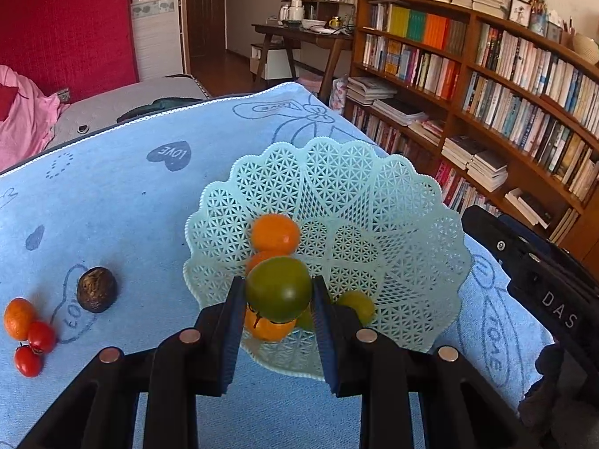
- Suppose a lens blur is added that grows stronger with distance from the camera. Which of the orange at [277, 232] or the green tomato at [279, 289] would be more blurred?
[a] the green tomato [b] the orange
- b
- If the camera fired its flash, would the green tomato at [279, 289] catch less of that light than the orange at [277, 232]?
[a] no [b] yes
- a
